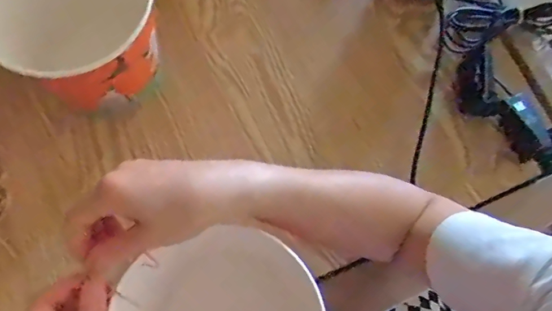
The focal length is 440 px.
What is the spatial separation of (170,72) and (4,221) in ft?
0.778

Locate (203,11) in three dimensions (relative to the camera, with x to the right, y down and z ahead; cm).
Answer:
(-8.8, -17.4, 53.9)

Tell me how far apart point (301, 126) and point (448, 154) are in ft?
0.570

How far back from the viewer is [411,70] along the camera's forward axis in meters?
0.523

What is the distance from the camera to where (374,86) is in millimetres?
492

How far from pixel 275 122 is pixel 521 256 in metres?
0.285

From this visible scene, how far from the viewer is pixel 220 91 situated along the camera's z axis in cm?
51.0

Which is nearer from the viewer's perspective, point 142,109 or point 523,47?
point 142,109

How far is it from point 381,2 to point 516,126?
0.214 meters

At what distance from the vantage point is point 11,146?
473 millimetres

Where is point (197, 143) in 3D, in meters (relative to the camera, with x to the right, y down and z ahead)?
(-0.088, -0.013, 0.493)

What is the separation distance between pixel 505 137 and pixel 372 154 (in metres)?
0.157

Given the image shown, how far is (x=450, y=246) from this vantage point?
350 mm

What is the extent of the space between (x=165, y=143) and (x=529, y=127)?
0.408 meters

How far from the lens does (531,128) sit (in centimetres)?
49.7

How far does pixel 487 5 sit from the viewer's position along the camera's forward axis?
523mm

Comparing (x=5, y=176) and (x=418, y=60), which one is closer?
(x=5, y=176)

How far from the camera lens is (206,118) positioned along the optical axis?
1.648ft

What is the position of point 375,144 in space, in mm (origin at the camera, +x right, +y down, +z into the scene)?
(114, -12, 508)

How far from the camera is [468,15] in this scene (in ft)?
1.772

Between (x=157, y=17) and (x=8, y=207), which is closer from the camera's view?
(x=8, y=207)
